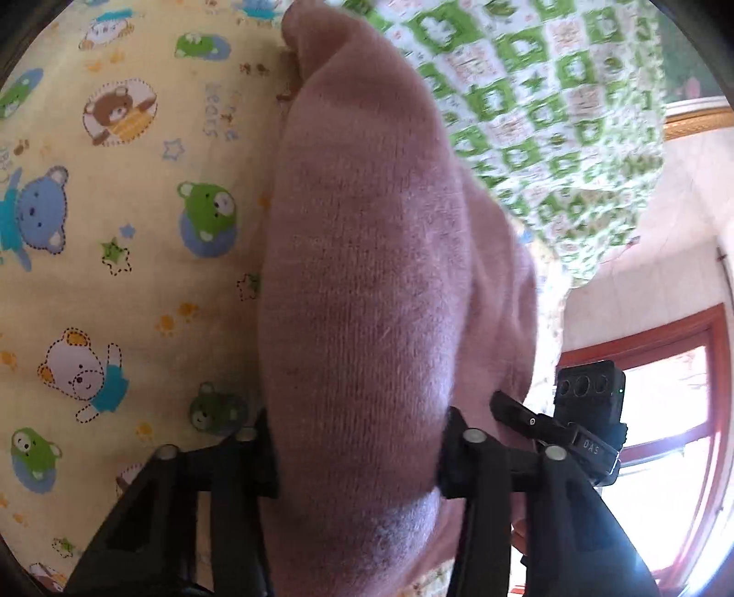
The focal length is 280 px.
From the camera's point of view, is point (341, 324) or point (198, 347) farther away?

point (198, 347)

quick q: point (346, 260) under 18 centimetres from the cam? Return a boolean.

true

How far apart are point (341, 324) and point (367, 484) in real space, point to point?

4.6 centimetres

For this image, determine the depth of point (312, 233).

7.8 centimetres

Which one is farther, camera-wise: point (367, 484) or point (149, 418)?

point (149, 418)

Estimate depth: point (325, 203).

7.8 centimetres

